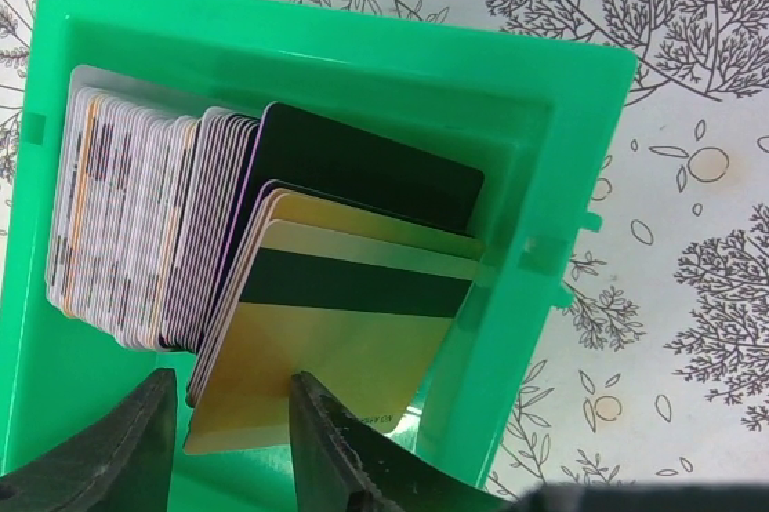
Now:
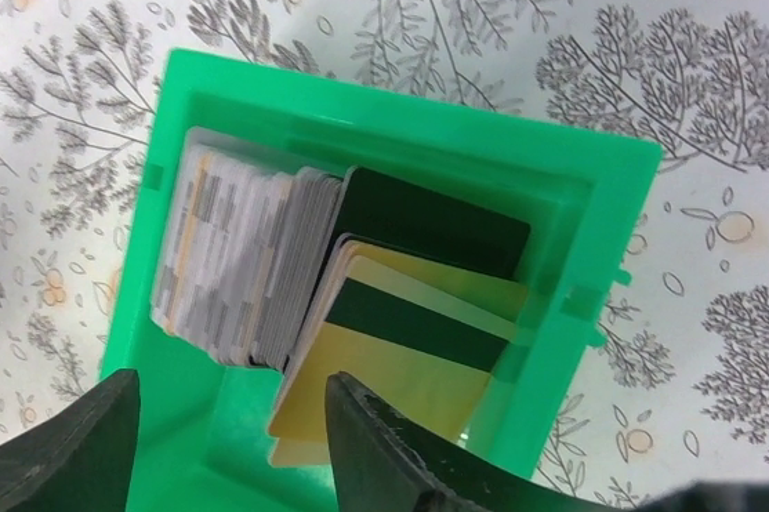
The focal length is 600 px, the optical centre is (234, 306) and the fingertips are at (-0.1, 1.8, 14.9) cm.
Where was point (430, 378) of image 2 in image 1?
[373, 352]
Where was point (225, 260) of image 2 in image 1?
[125, 224]
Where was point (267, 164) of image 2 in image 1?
[169, 108]
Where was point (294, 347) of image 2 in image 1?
[211, 322]
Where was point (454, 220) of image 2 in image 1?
[395, 164]
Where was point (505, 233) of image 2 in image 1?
[456, 179]
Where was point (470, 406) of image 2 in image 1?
[420, 380]
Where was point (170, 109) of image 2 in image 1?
[48, 44]
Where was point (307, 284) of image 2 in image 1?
[220, 248]
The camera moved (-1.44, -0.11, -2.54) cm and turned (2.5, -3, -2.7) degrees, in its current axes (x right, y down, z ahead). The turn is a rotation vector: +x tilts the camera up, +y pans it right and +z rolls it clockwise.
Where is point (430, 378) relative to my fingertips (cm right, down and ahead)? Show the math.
In image 1: (373, 352)
Lens distortion: small
Without the rotation = (373, 352) rotated by (-2.5, 3, 2.7) degrees = (404, 387)
Shift in x = 404 − 430 = -26 px
Pixels from centre = 404 − 234 = 170 px
Depth = (focal length × move right − pixels from centre × move ahead) ÷ shift = (600 × (-1.44) − 170 × (-2.54)) ÷ (-26) = (-864 − (-431.8)) ÷ (-26) = -432.2 ÷ (-26) = 16.6 cm
Right of the camera = (x − centre x) × depth ÷ focal length = (430 − 234) × 16.6 ÷ 600 = 5.4 cm
Down from the camera = (y − centre y) × depth ÷ focal length = (378 − 306) × 16.6 ÷ 600 = 2.0 cm
Offset = (right, down, depth) − fingertips = (5.4, 2.0, 16.6) − (-0.1, 1.8, 14.9) = (5.5, 0.2, 1.7) cm
Between the fingers? no
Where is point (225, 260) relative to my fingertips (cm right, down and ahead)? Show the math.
In image 1: (125, 224)
Lens distortion: small
Without the rotation = (125, 224) rotated by (-2.5, 3, 2.7) degrees = (161, 247)
Shift in x = 161 − 225 = -64 px
Pixels from centre = 161 − 234 = -73 px
Depth = (focal length × move right − pixels from centre × move ahead) ÷ shift = (600 × (-1.44) − (-73) × (-2.54)) ÷ (-64) = (-864 − 185.42) ÷ (-64) = -1049.42 ÷ (-64) = 16.4 cm
Right of the camera = (x − centre x) × depth ÷ focal length = (225 − 234) × 16.4 ÷ 600 = -0.2 cm
Down from the camera = (y − centre y) × depth ÷ focal length = (260 − 306) × 16.4 ÷ 600 = -1.3 cm
Offset = (right, down, depth) − fingertips = (-0.2, -1.3, 16.4) − (-0.1, 1.8, 14.9) = (-0.1, -3.1, 1.5) cm
Between the fingers? no
